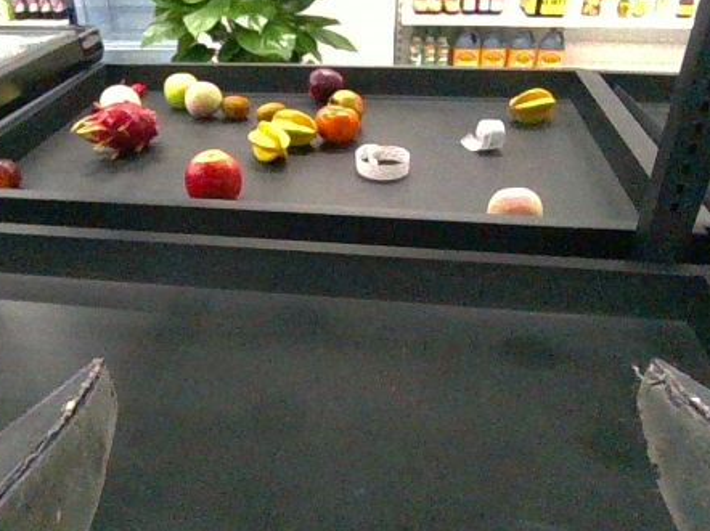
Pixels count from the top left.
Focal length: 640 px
<question>i need the depth for point [180, 174]</question>
<answer>~1.149 metres</answer>
<question>What's the z-distance of point [694, 177] from the camera?</question>
<answer>~0.746 metres</answer>
<question>How far does point [57, 98] lie from the point of view of this shot?</question>
<answer>~1.305 metres</answer>
